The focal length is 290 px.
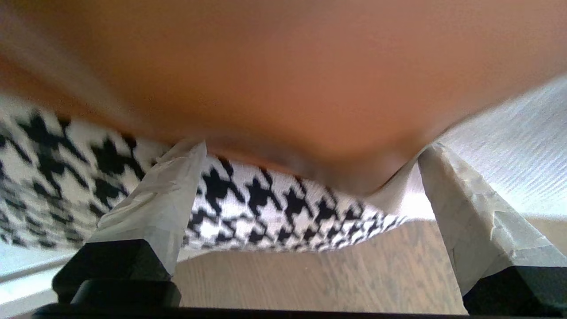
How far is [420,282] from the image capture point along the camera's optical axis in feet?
1.55

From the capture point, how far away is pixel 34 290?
18.0 cm

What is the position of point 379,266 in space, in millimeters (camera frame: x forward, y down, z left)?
(445, 160, -149)

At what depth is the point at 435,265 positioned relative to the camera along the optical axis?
0.49 meters

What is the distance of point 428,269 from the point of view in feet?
1.59

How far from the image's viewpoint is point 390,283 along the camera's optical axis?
0.45 meters

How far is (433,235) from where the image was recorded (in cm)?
50.1

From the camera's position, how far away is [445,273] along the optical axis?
494mm

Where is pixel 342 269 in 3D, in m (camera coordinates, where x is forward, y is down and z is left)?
(0.415, 0.153, -0.085)

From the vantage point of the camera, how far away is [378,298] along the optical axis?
43.5 cm

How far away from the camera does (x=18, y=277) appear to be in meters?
0.18
